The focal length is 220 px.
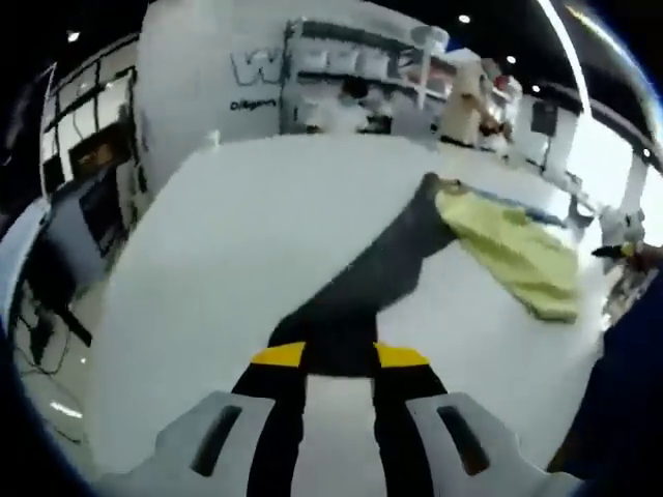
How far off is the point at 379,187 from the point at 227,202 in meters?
0.30

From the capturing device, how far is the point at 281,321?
18.3cm

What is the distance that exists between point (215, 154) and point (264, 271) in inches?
25.92

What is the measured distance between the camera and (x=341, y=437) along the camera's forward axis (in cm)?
10.8

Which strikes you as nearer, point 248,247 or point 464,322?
point 464,322

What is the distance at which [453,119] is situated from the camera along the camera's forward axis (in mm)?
1271

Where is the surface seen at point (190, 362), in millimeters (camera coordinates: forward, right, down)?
(138, -124, 96)

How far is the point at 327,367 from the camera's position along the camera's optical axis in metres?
0.15

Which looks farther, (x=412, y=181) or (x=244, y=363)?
(x=412, y=181)

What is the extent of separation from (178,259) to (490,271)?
416mm

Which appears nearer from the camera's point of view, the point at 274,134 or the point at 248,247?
the point at 248,247

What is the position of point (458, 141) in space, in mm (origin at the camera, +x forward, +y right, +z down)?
(1327, 913, -807)

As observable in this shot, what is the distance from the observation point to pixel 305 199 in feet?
1.23

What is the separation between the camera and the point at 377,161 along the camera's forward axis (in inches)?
24.21

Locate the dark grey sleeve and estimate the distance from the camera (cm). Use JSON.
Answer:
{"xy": [378, 271], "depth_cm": 23.7}

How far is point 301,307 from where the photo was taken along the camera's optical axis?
196mm

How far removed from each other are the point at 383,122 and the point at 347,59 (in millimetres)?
820

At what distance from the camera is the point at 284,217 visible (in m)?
0.32
